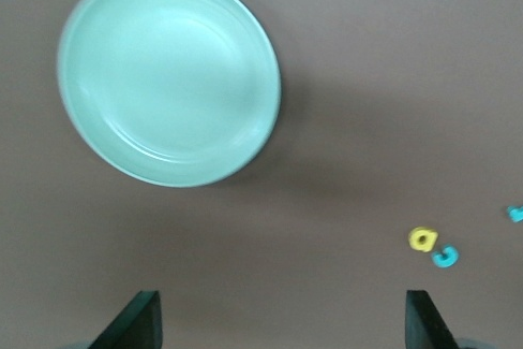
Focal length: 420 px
State whether the green plate at (168, 70) appears left or right of the gripper.
Left.
remaining end effector advance to the green plate at (168, 70)?
23.9 centimetres.
